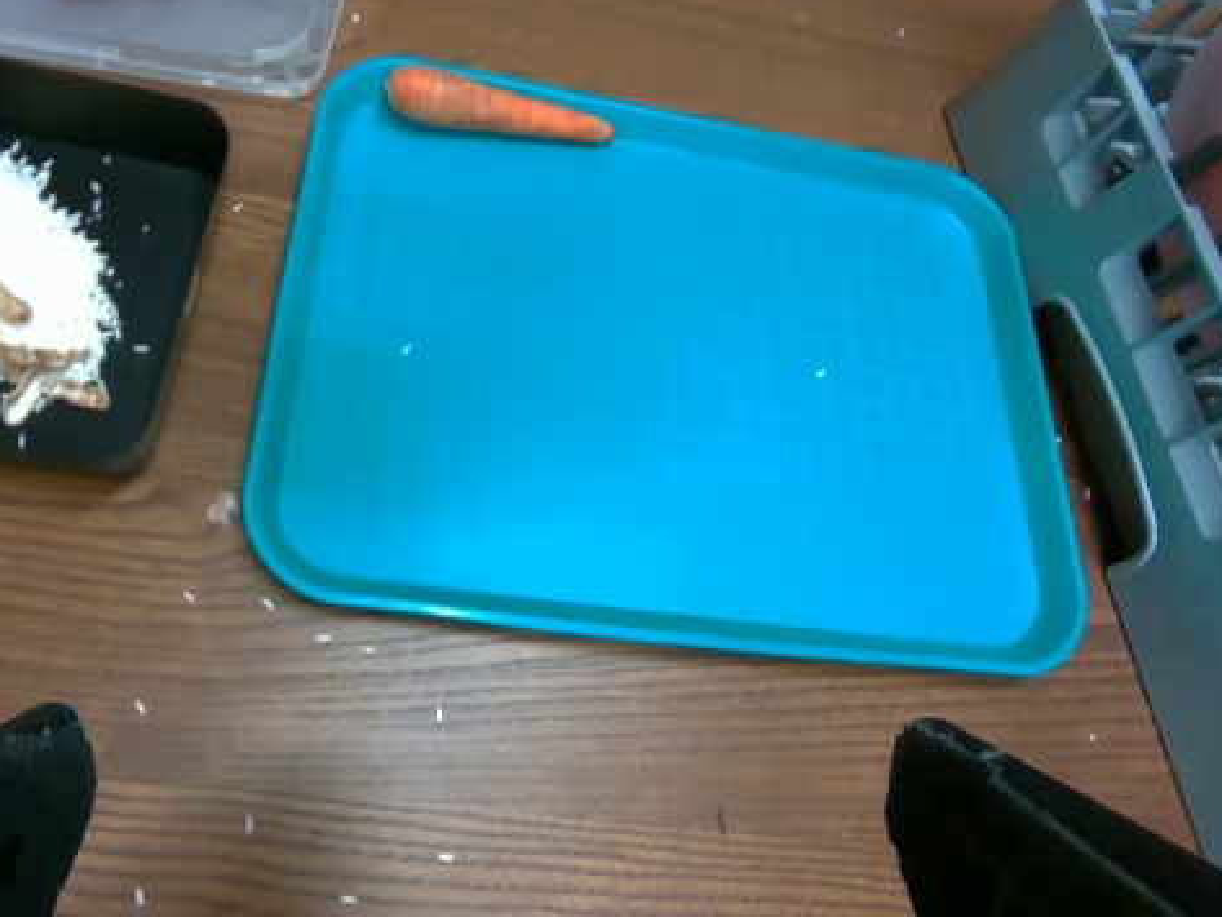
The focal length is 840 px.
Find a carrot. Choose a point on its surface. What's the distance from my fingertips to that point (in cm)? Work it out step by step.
Where the fingertips would meet: pixel (486, 751), depth ≈ 9.5 cm
Carrot: pixel (448, 102), depth ≈ 44.0 cm
Forward = object depth − fingertip depth = 44.0 − 9.5 = 34.5 cm
Right of the fingertips ≈ -2.3 cm
Down from the fingertips ≈ -21.9 cm
Straight-line distance = √(forward² + right² + down²) = √(34.5² + (-2.3)² + (-21.9)²) = 40.9 cm
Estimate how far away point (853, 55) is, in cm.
55.5
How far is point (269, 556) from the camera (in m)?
0.349
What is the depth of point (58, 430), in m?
0.363
